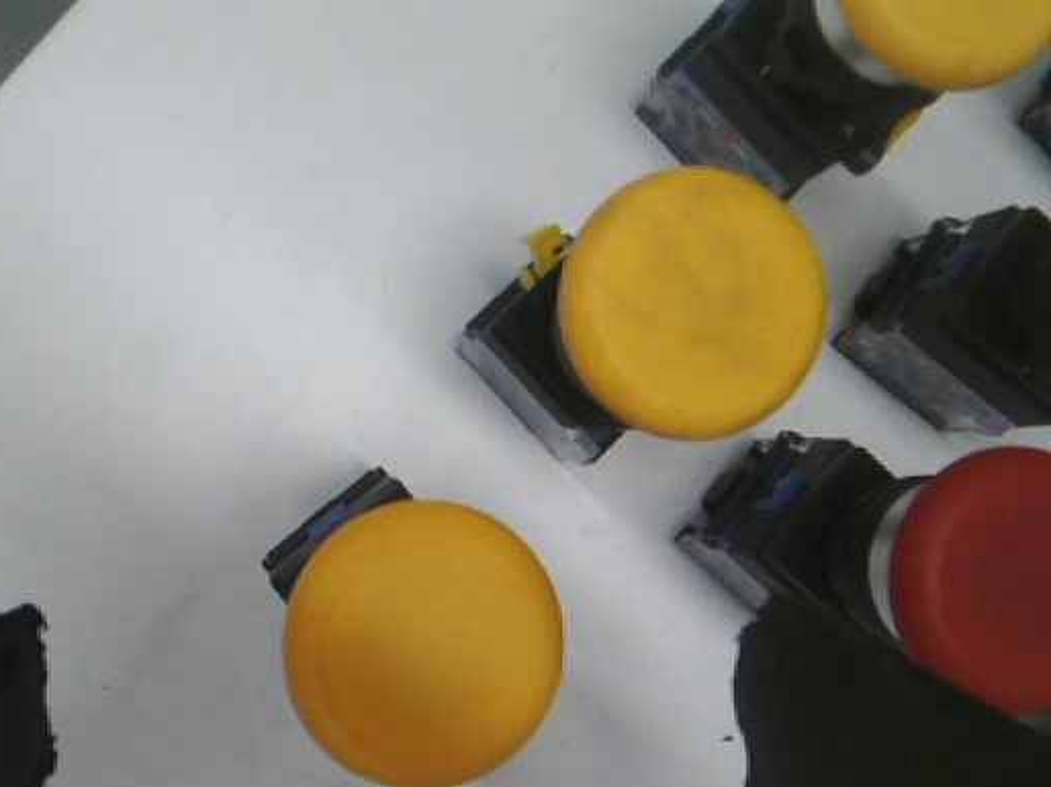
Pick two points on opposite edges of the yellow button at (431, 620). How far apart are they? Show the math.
Physical size ≈ 3.8 cm
Edge pixels: (303, 723), (527, 544)
Size in the image = √((527 − 303)² + (723 − 544)²) = 287 px
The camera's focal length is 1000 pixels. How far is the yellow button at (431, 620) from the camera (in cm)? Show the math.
Distance = focal length × physical size ÷ size in the image = 1000 × 3.8 ÷ 287 = 13.2 cm
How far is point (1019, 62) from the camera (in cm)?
14.7
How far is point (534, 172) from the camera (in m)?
0.214
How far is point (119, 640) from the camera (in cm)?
20.1
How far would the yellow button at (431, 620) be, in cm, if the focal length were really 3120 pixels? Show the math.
Distance = focal length × physical size ÷ size in the image = 3120 × 3.8 ÷ 287 = 41.3 cm
